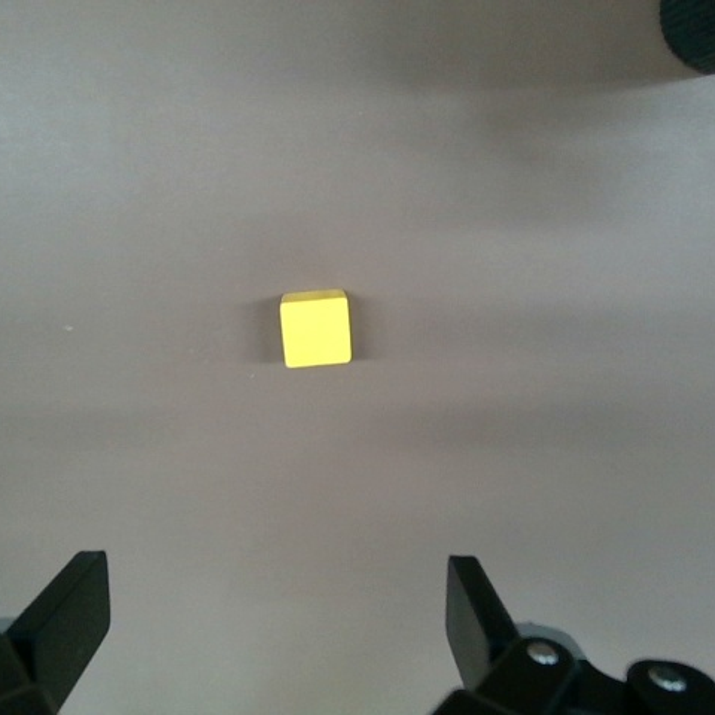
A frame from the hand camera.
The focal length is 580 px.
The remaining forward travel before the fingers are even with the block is 269mm.
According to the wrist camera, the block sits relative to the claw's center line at 51mm up.
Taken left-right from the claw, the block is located 11mm right.
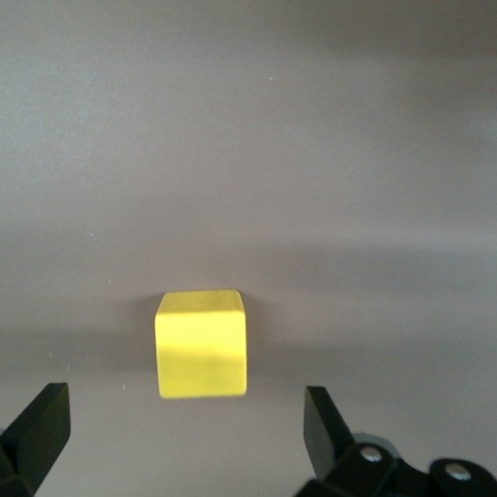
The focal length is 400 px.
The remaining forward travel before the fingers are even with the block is 55mm.
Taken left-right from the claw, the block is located 3mm right.
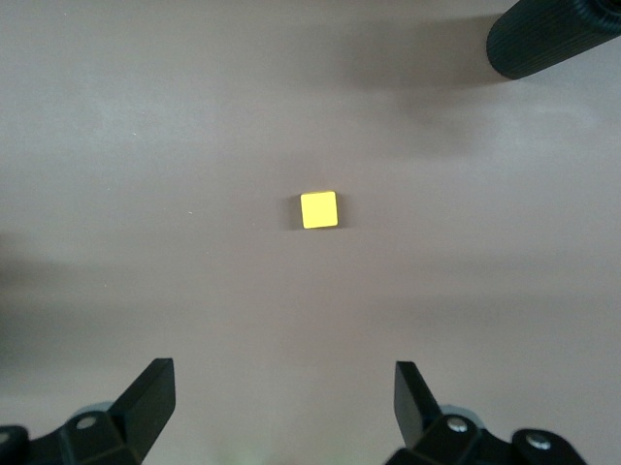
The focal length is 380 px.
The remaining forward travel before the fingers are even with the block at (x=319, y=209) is 385mm.
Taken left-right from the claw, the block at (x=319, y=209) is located 24mm right.
